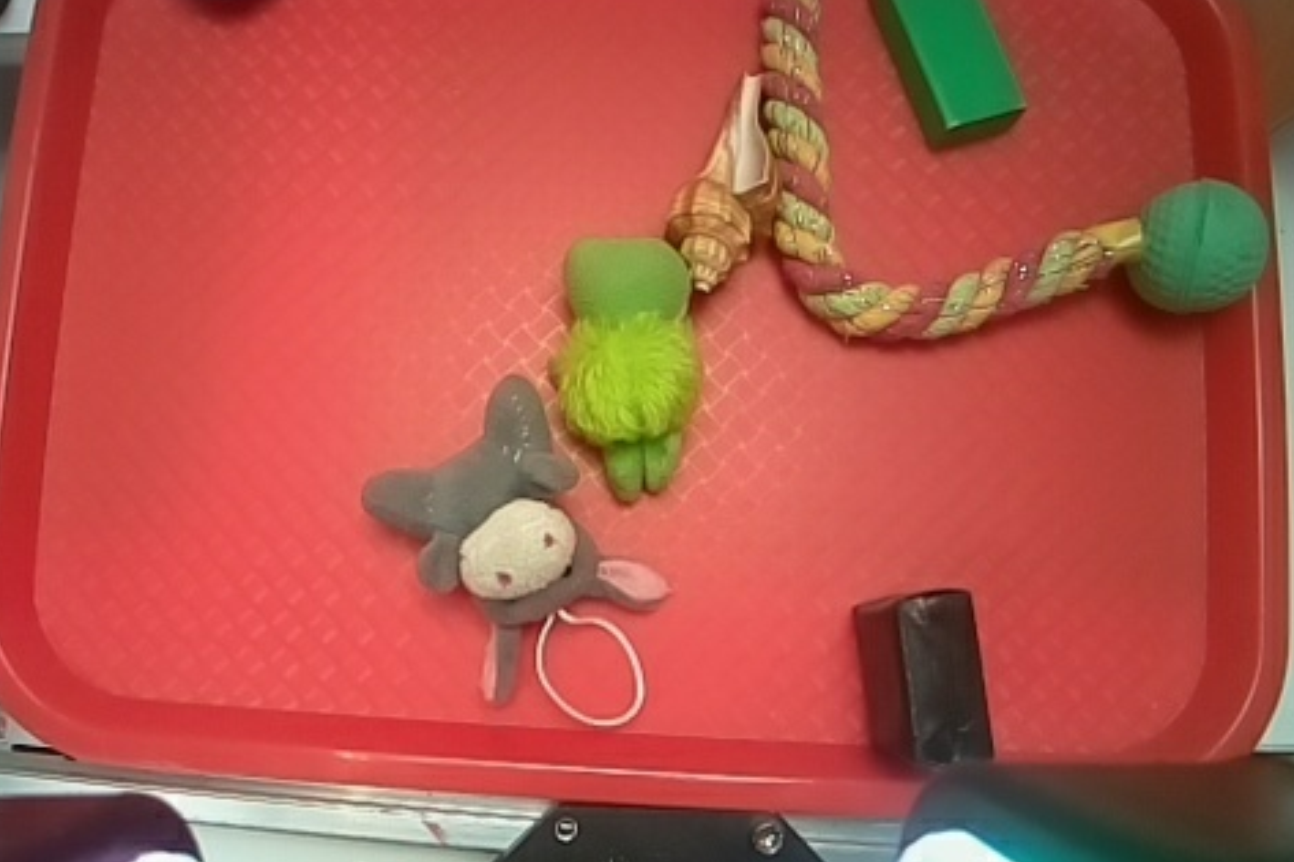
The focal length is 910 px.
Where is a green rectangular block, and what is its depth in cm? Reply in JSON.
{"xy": [947, 42], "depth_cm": 29.1}
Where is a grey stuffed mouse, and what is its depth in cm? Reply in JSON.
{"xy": [504, 537], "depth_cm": 25.3}
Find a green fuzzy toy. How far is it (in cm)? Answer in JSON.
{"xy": [633, 373], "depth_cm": 26.1}
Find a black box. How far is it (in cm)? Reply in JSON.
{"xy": [926, 671], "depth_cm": 23.5}
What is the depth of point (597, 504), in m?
0.287
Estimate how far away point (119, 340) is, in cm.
30.2
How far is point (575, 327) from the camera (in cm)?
27.5
